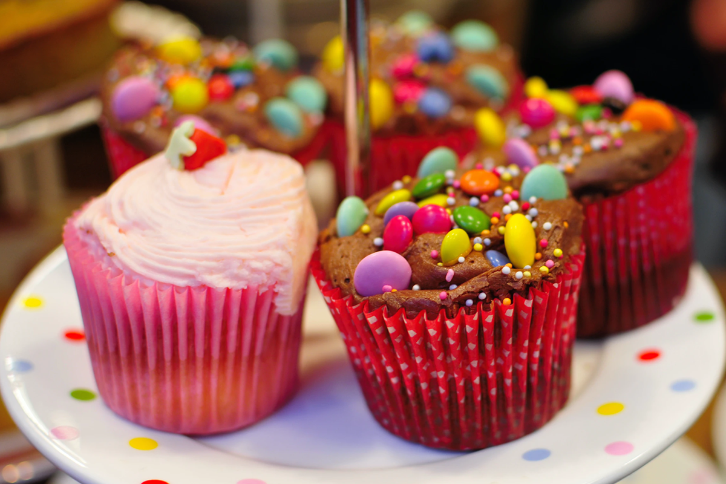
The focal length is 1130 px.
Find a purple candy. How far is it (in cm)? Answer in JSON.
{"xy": [382, 273], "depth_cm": 27.7}
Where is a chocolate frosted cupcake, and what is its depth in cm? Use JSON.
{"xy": [458, 300], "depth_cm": 27.3}
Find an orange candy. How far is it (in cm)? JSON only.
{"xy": [650, 115], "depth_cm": 33.5}
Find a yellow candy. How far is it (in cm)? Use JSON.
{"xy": [519, 241], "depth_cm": 27.8}
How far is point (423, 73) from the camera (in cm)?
40.1
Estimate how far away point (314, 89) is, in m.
0.39
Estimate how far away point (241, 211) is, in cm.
29.1
